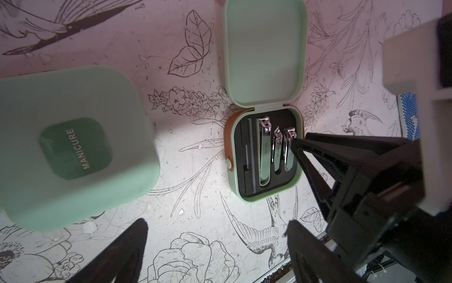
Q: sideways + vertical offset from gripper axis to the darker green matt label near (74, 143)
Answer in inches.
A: The gripper should go 4.3 in left and 1.2 in up.
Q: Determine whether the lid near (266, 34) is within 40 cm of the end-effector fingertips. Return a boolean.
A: True
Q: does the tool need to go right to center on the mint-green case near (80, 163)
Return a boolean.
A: False
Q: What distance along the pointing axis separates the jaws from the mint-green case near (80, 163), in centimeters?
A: I'd say 4.0 cm.
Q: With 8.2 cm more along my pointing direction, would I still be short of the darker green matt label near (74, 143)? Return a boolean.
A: False
